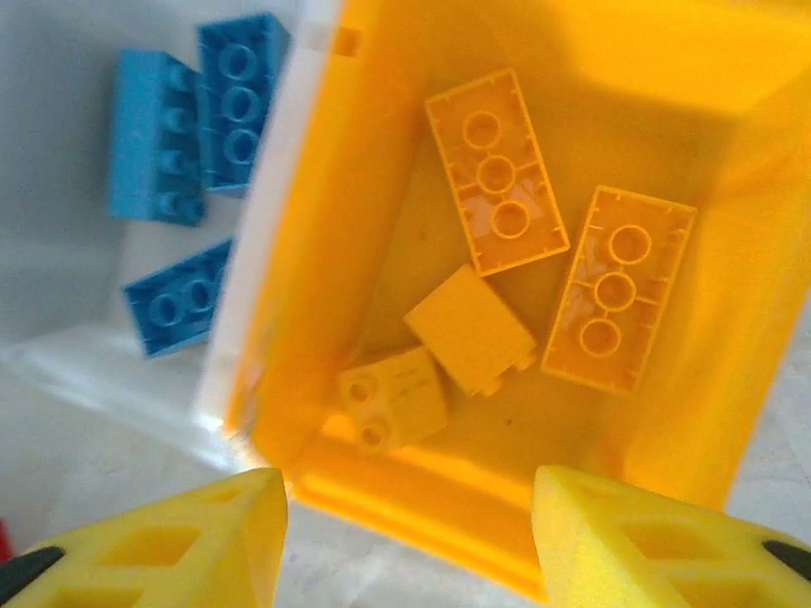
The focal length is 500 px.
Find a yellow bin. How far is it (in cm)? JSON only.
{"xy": [677, 101], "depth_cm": 15.1}
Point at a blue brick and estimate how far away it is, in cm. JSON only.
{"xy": [156, 129], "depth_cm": 18.9}
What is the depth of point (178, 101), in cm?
19.4
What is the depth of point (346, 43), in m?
0.124
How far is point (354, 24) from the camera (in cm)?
12.2
